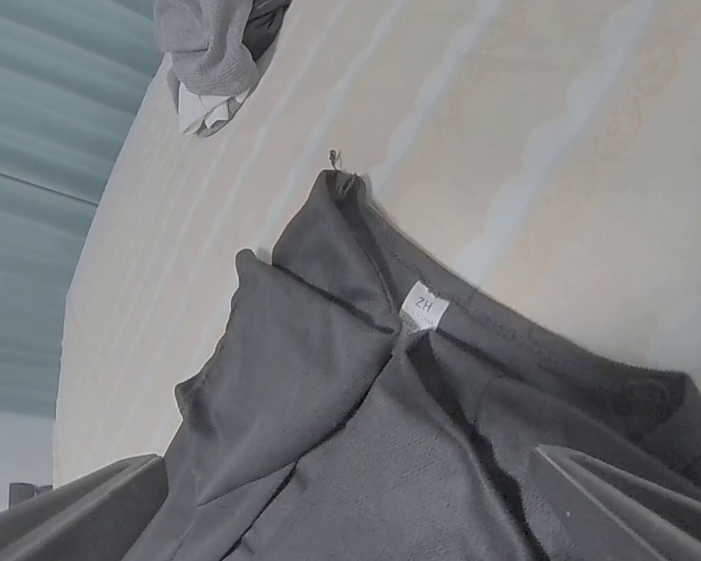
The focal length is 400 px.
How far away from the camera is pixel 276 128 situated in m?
0.302

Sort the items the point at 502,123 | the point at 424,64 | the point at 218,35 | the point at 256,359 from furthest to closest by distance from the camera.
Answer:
1. the point at 218,35
2. the point at 256,359
3. the point at 424,64
4. the point at 502,123

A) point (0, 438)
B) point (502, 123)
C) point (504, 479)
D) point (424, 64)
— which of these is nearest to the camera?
point (504, 479)

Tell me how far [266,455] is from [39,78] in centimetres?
163.2

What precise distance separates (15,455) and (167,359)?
2495mm

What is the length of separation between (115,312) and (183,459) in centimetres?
41.9

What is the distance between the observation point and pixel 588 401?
10.3 cm

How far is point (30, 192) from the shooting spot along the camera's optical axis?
1.325 m

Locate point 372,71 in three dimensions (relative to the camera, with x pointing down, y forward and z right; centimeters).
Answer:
(-12.8, 22.6, 1.4)

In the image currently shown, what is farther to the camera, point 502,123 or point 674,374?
point 502,123

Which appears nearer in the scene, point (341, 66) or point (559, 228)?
point (559, 228)

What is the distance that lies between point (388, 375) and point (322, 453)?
0.052 metres

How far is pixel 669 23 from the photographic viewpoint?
0.104 metres

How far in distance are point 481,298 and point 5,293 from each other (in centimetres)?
216.4

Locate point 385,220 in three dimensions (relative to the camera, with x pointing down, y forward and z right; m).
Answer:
(-0.028, 0.189, 0.017)

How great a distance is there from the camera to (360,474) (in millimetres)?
152

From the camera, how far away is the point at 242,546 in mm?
202

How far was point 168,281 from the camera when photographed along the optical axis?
40.9cm

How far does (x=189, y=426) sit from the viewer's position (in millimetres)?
257

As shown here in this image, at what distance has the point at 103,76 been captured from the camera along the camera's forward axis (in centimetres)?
121.5

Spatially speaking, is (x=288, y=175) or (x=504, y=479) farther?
(x=288, y=175)

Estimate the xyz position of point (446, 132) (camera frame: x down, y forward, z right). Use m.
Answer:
(-0.068, 0.175, 0.045)

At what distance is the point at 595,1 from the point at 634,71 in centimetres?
4.3
